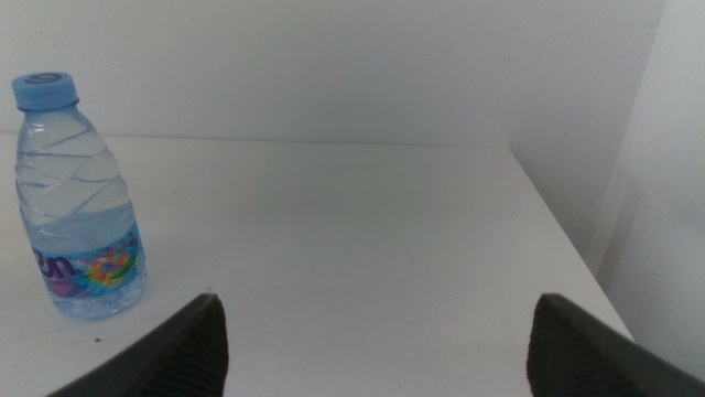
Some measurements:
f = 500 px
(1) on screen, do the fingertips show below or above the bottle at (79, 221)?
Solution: Below.
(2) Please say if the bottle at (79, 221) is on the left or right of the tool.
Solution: Left.
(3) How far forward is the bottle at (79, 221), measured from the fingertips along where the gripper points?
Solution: 18.5 cm.
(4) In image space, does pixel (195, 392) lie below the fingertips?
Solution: Yes.
